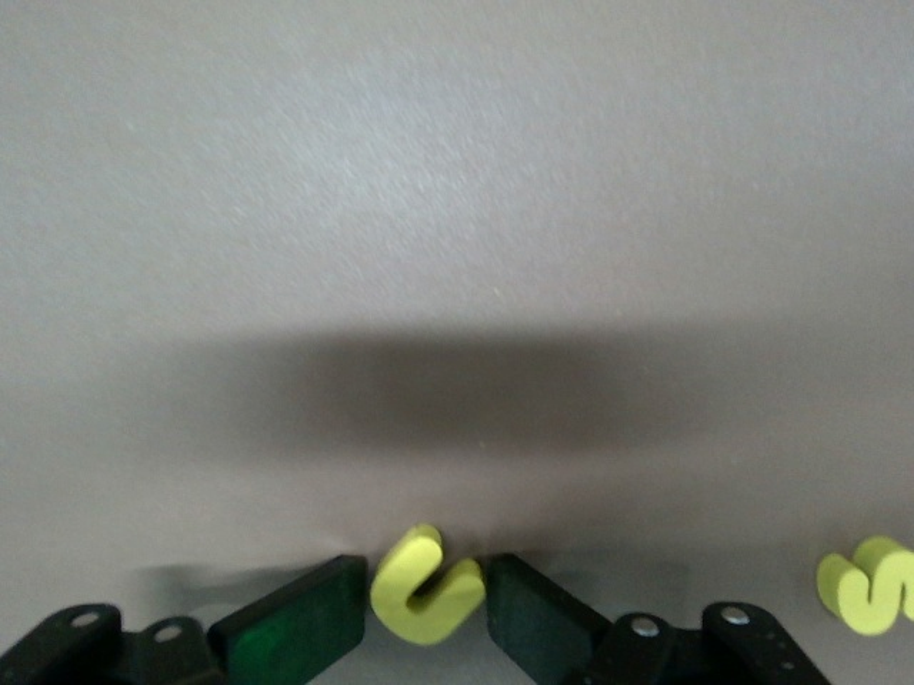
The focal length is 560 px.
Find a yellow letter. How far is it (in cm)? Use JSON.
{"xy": [423, 620], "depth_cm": 13.2}
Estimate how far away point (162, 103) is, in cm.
12.3
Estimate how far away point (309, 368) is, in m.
0.131
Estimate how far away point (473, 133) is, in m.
0.126
